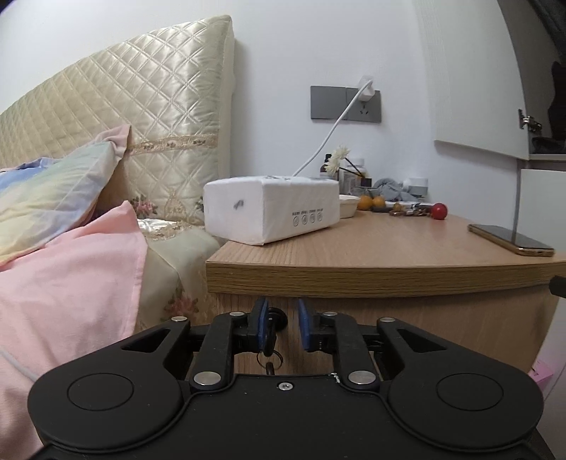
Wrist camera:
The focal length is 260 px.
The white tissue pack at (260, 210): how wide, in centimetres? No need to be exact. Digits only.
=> 6
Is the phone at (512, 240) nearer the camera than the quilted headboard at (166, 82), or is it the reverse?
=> phone
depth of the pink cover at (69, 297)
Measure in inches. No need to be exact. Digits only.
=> 7
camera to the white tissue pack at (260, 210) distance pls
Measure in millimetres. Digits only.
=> 219
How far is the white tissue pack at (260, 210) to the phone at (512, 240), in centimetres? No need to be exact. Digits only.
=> 28
